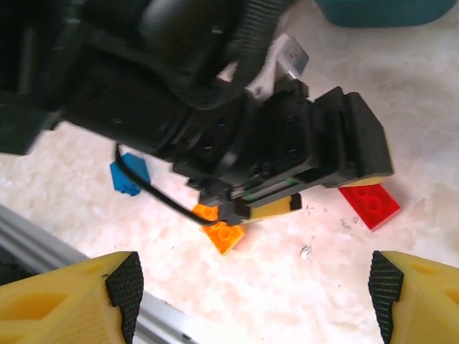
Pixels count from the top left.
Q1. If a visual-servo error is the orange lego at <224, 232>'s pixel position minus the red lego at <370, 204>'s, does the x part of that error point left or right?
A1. Left.

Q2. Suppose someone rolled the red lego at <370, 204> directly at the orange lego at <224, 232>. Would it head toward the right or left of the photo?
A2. Left.

